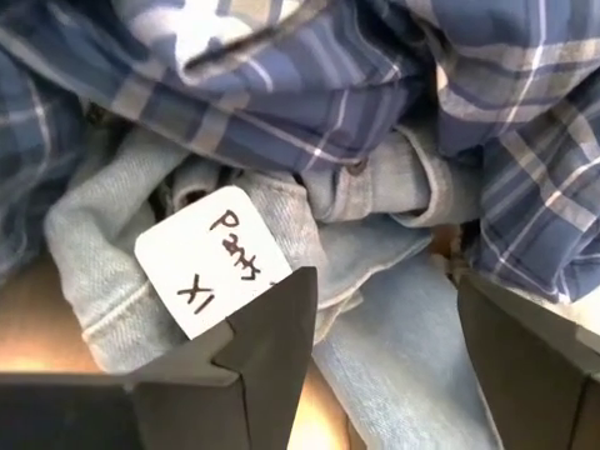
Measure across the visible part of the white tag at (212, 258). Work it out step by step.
Actual size ~ 3.6 cm
Edge pixels: (157, 292), (266, 225)
Apparent size = sqrt((266 - 157)**2 + (292 - 225)**2) = 128 px
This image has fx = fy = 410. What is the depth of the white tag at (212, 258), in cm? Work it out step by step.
Distance = focal length * actual size / apparent size = 410 * 3.6 / 128 = 11.5 cm
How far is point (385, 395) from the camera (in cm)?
16.5
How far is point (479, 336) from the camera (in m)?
0.09
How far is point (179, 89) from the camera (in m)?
0.09
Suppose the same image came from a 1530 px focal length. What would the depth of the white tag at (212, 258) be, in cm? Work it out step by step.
Distance = focal length * actual size / apparent size = 1530 * 3.6 / 128 = 43.0 cm
